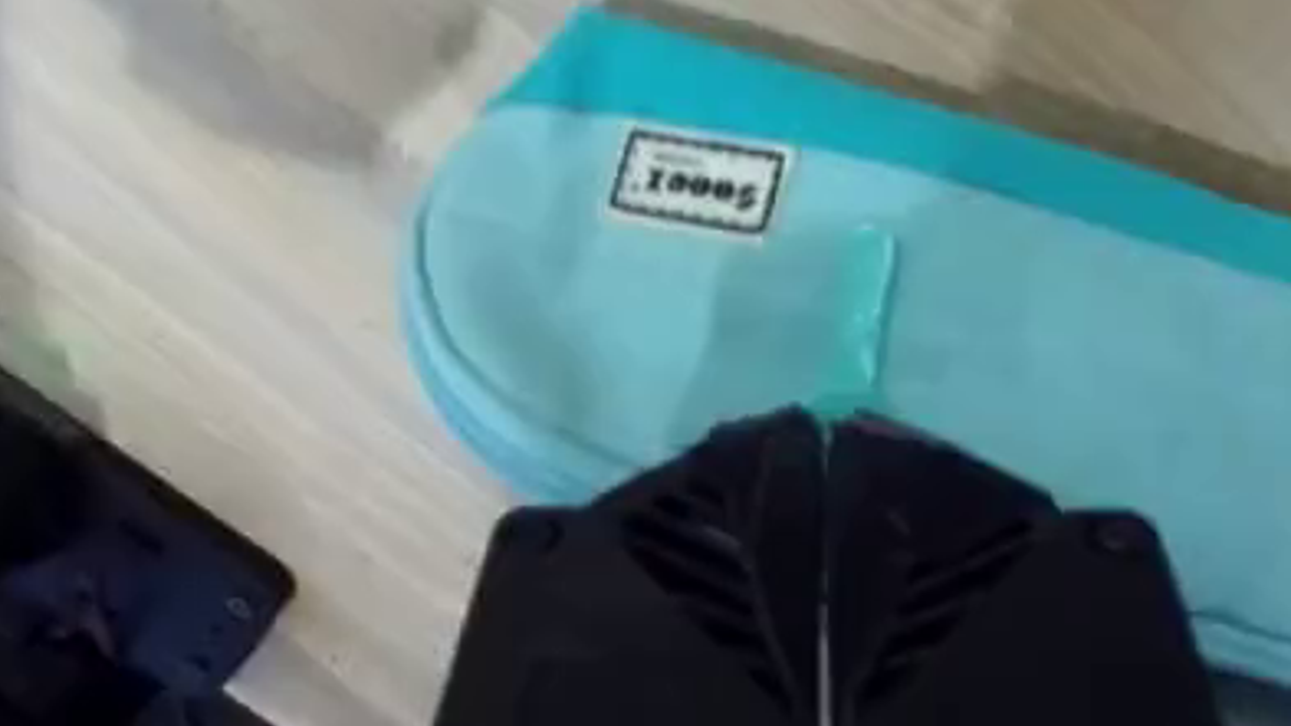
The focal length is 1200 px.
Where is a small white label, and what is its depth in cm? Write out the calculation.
Location: (694, 179)
Opposite edges: (620, 165), (778, 195)
Span in the image = √((778 - 620)² + (195 - 165)²) = 161 px
Real span ≈ 3.2 cm
Distance from the camera = focal length × real span / span in the image = 1200 × 3.2 / 161 = 23.9 cm
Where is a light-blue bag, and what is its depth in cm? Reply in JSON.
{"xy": [730, 238], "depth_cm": 22.6}
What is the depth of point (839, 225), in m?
0.224
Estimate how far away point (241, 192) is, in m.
0.309
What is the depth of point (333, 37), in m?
0.283
